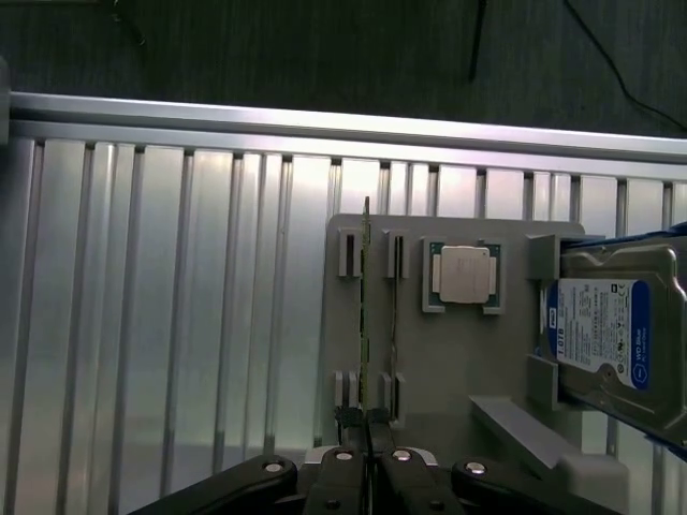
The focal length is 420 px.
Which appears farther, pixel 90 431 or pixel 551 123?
pixel 551 123

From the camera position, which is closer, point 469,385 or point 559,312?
point 559,312

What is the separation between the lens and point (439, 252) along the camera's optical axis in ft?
1.069

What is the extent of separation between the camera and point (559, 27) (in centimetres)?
123.9

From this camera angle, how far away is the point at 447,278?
0.322 metres

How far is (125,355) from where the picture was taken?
1.089ft

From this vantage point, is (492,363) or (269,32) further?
(269,32)

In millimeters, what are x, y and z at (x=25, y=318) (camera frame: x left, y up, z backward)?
(251, -44, -330)

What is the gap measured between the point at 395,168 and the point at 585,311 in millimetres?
174

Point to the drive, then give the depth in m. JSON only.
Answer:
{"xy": [607, 333], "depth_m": 0.251}

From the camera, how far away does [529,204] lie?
1.153ft

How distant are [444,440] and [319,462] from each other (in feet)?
0.834

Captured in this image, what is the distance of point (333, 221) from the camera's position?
336 mm

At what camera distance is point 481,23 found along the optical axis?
110.5cm

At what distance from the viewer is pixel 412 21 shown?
121.4 cm

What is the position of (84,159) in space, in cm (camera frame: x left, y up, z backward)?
(20.8, 8.3, -33.7)

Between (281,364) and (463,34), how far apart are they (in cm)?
122.2

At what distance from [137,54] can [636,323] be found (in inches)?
53.29
